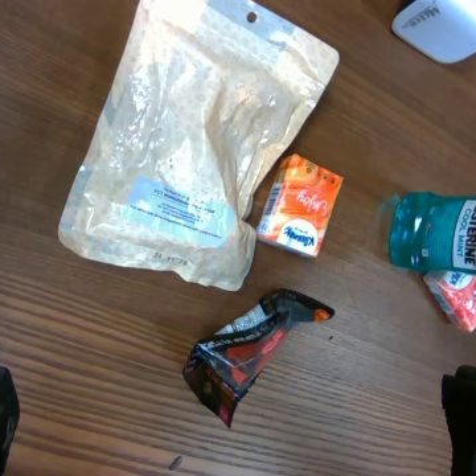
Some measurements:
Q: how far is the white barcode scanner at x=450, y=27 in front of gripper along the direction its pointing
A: 0.363 metres
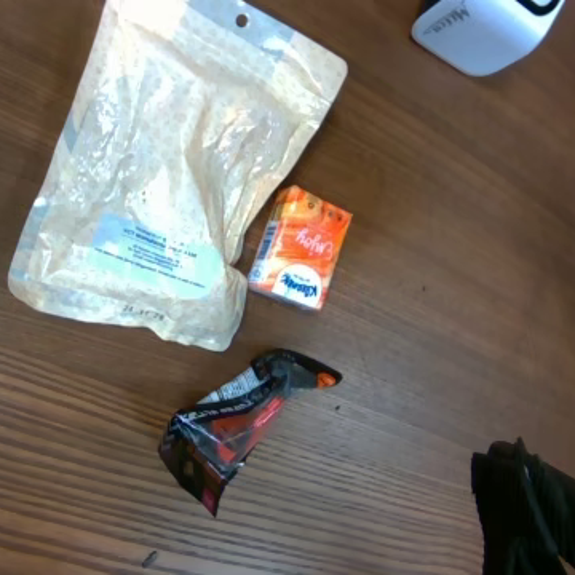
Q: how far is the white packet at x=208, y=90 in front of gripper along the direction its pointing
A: 0.274 metres
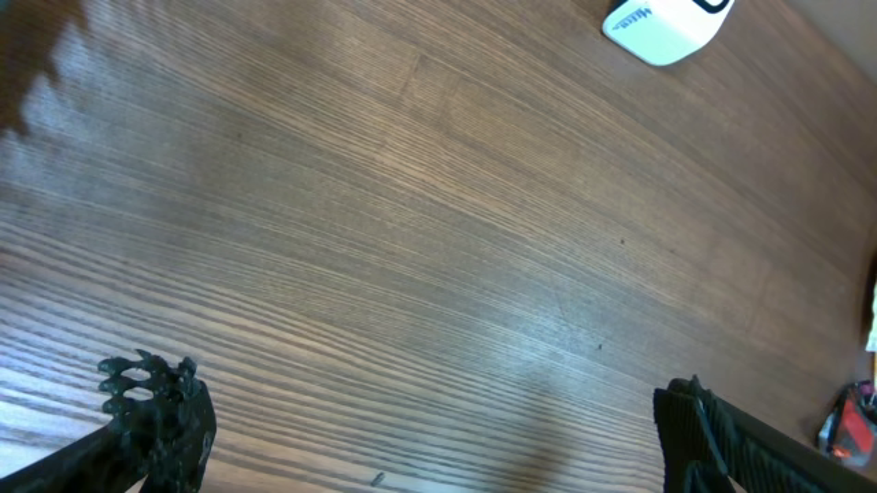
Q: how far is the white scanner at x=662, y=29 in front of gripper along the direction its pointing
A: 0.364 metres
